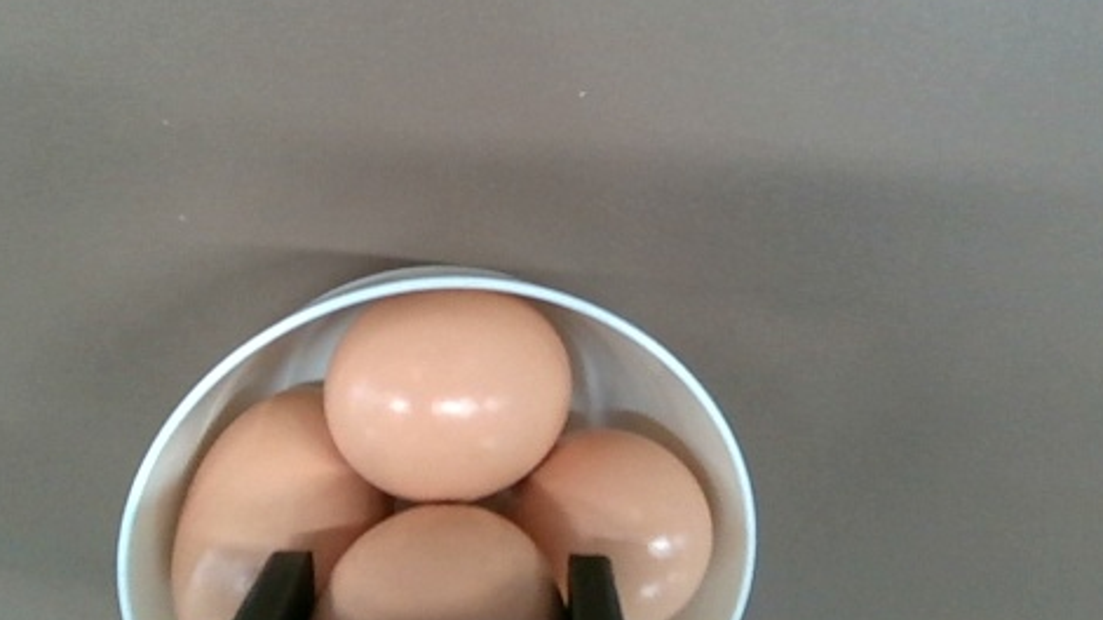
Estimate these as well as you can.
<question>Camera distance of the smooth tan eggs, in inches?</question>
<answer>6.0 in</answer>
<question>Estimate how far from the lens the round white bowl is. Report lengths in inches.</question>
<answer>7.0 in</answer>
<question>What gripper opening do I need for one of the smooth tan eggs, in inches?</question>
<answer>1.7 in</answer>
